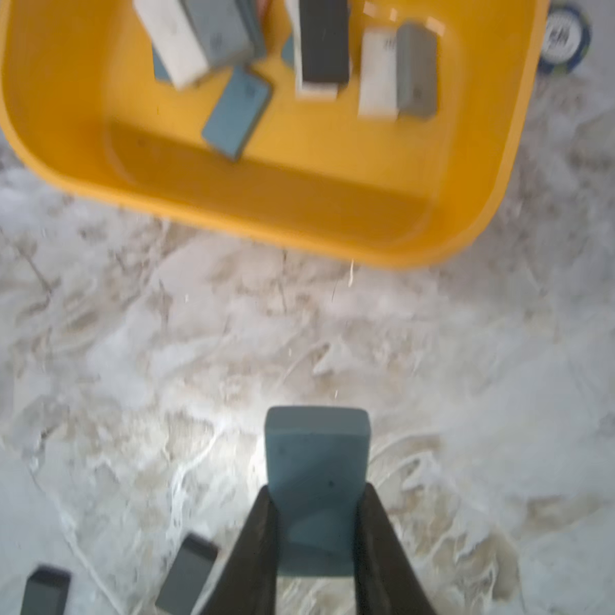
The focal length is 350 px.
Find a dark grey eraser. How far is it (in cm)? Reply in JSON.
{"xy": [414, 39], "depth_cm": 19.7}
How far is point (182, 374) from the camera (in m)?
0.231
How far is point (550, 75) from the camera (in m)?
0.215
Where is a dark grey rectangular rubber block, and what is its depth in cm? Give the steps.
Location: (196, 556)
Edges: (170, 568), (204, 584)
Size in the image = sqrt((204 - 170)**2 + (584 - 568)**2) = 38 px
True size ~ 2.4 cm
Distance from the camera = focal length * true size / size in the image = 350 * 2.4 / 38 = 22.1 cm
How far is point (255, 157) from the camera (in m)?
0.218
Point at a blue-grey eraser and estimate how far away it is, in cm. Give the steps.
Location: (244, 99)
Edges: (216, 102), (256, 123)
Size in the image = sqrt((256 - 216)**2 + (123 - 102)**2) = 45 px
True size ~ 2.6 cm
Distance from the camera = focal length * true size / size in the image = 350 * 2.6 / 45 = 20.2 cm
